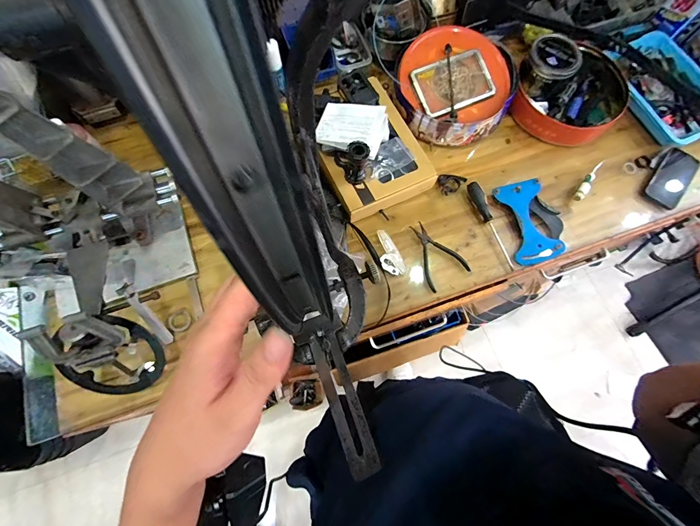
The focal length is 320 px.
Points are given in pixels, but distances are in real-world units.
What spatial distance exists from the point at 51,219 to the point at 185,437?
65.1cm

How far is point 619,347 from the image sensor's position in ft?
5.047

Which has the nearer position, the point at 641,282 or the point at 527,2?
the point at 527,2

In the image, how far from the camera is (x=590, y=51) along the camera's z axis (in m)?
0.866

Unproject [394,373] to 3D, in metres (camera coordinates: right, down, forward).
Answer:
(0.188, 0.469, 1.366)

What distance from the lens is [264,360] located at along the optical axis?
0.575 ft

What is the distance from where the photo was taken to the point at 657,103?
0.863 m

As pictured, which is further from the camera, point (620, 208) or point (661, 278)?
point (661, 278)

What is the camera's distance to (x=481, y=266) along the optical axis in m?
0.747

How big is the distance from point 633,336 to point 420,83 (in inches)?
64.07

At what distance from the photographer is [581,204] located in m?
0.827

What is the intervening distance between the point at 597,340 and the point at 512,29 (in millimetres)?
1405

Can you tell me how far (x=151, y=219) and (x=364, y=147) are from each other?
0.491 m

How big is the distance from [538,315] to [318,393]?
1.075 metres

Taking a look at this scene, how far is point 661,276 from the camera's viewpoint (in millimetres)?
1623

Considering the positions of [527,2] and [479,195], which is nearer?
[479,195]

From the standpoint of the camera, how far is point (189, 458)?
0.185m

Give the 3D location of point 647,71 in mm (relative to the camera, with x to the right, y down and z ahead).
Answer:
(805, -516, 871)

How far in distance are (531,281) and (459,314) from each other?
38.9 cm

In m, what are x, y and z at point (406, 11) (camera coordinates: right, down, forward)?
(0.134, -0.596, 0.765)

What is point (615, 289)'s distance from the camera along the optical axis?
1.598 metres

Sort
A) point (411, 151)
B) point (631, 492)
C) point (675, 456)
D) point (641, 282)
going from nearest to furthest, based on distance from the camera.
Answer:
point (675, 456), point (631, 492), point (411, 151), point (641, 282)

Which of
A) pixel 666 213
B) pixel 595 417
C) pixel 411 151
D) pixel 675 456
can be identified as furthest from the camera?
pixel 595 417
